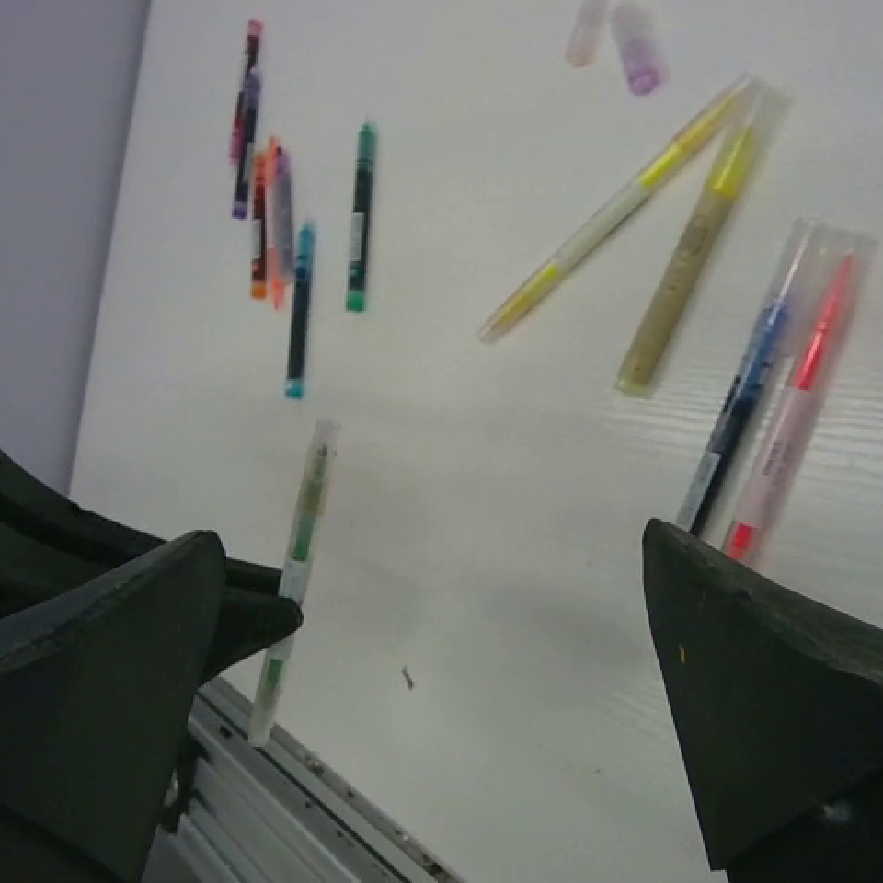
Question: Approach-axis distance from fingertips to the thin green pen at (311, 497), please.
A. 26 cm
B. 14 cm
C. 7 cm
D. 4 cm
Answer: C

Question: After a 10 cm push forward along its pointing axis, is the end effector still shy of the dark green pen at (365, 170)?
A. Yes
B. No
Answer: A

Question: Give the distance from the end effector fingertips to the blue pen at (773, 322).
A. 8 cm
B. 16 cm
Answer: B

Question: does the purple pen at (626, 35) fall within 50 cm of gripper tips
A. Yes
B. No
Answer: A

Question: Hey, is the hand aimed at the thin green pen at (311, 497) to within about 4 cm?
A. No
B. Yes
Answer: A

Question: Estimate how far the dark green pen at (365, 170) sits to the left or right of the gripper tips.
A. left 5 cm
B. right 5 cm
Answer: A

